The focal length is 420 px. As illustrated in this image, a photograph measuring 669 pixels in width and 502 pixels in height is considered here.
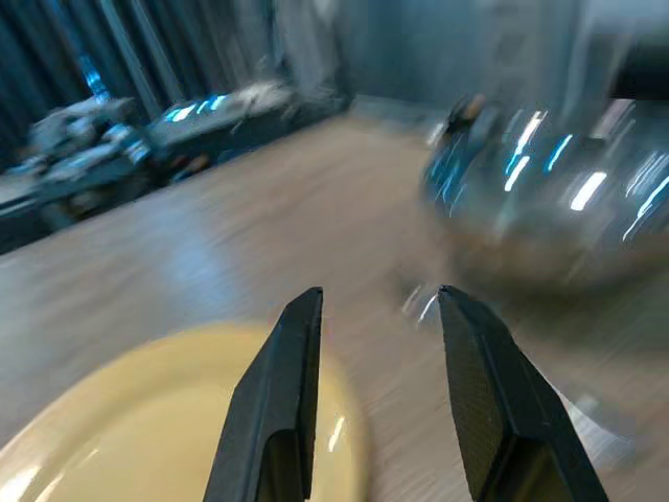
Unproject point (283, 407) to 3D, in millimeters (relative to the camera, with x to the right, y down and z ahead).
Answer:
(-8, 27, 69)

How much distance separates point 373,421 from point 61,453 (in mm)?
183

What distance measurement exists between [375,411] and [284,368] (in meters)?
0.167

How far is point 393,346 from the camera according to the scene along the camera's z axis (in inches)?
10.38

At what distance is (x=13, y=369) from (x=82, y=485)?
0.164 m

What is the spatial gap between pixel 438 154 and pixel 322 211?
0.149 m

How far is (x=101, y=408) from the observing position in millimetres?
265

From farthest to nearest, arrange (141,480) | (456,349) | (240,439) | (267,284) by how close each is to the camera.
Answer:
1. (267,284)
2. (141,480)
3. (456,349)
4. (240,439)

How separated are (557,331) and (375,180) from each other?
270 mm

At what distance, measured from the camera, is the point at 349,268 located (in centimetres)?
34.2

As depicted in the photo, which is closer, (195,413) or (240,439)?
(240,439)

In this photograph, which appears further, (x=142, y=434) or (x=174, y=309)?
(x=174, y=309)

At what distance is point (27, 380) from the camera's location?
31.8 centimetres

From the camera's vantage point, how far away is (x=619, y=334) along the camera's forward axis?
0.236m

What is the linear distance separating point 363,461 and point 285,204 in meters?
0.315

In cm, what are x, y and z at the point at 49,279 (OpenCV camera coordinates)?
(-30.7, 3.8, 45.4)

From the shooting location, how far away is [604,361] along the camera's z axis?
22.5cm

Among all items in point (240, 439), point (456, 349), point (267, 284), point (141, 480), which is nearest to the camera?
point (240, 439)

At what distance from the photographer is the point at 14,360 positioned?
34.5 cm

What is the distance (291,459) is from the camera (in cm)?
6.8

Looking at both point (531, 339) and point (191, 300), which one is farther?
point (191, 300)

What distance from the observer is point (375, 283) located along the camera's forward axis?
318 mm

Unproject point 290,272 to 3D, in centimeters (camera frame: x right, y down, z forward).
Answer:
(-3.7, 2.4, 35.7)
